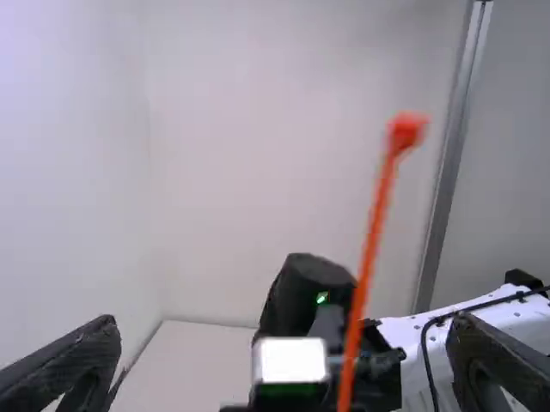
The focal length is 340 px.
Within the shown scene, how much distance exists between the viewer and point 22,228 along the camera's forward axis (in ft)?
1.702

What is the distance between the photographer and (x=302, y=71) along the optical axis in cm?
82.9

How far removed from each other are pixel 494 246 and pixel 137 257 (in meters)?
0.972

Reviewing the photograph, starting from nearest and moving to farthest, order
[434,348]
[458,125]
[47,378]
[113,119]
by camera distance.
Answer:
[47,378]
[434,348]
[113,119]
[458,125]

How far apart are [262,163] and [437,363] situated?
678mm

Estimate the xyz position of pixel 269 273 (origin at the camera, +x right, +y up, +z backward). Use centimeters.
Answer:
(-3.9, -19.0, -99.6)

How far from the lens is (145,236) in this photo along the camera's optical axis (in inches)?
36.65

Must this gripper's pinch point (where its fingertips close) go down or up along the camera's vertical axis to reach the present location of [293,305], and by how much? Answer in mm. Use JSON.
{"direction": "down", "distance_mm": 44}

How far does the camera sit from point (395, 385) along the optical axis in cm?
30.3

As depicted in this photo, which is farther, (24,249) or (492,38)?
(492,38)

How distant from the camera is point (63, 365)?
71mm

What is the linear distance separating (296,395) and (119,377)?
829 mm

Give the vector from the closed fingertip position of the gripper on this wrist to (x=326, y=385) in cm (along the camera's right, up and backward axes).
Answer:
(2.3, -6.0, -8.4)

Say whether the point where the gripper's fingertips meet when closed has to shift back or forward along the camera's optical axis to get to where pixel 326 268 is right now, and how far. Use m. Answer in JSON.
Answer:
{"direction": "forward", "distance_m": 0.210}

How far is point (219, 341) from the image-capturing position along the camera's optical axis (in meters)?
0.994

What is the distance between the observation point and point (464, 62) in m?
0.764

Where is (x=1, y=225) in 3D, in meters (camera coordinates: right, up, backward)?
(-0.407, -0.023, -0.480)

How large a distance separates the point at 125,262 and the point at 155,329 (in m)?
0.311

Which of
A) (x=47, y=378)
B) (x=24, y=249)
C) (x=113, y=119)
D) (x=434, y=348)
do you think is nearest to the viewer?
(x=47, y=378)

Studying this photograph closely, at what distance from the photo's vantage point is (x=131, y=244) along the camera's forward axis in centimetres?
85.2

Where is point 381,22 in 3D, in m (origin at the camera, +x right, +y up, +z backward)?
(0.234, 0.440, -0.784)

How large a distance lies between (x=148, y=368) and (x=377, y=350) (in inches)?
30.17

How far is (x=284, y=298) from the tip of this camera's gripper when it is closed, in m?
0.186

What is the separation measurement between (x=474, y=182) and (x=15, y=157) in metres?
0.973

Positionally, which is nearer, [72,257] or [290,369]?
[290,369]

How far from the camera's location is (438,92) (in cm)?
81.9

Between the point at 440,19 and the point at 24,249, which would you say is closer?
the point at 24,249
